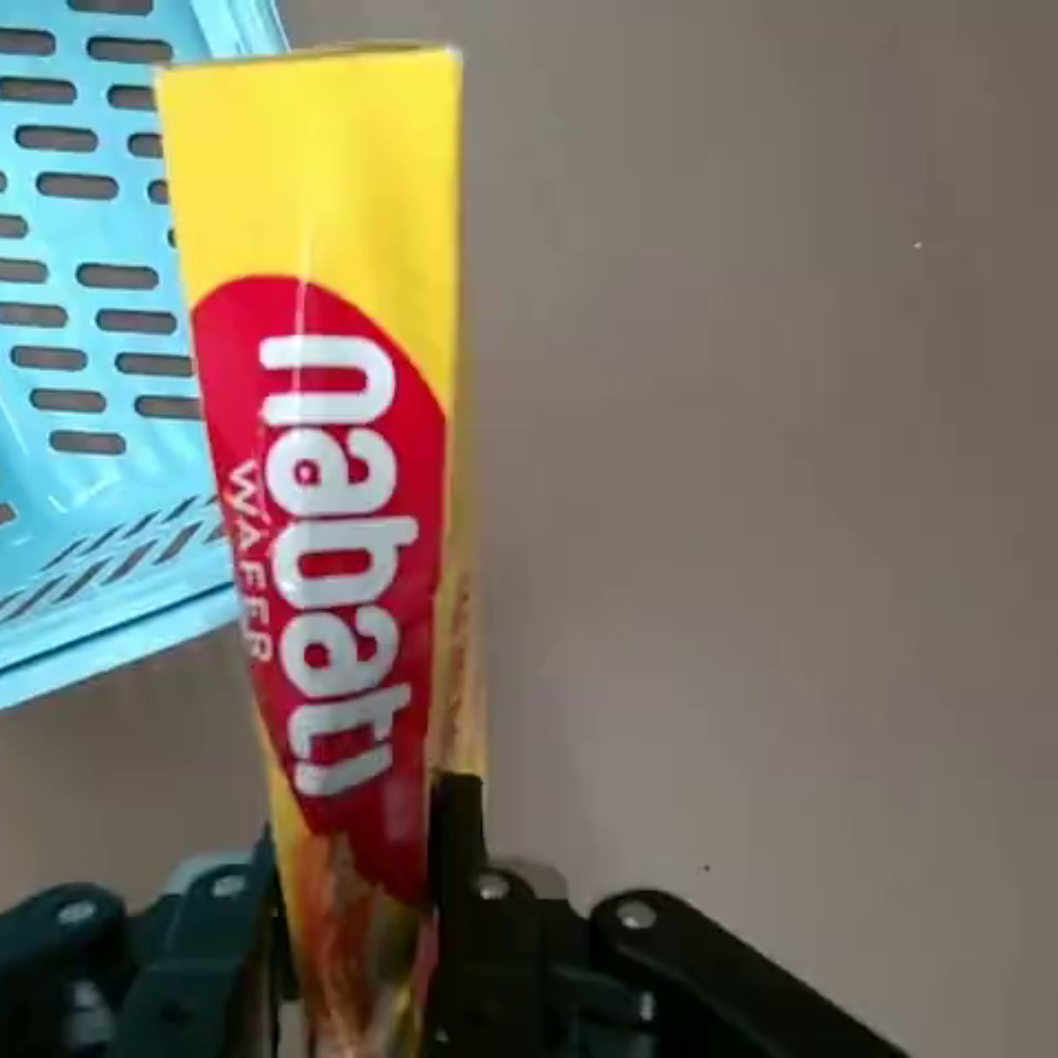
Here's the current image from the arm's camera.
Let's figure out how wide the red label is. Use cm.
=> 2.1
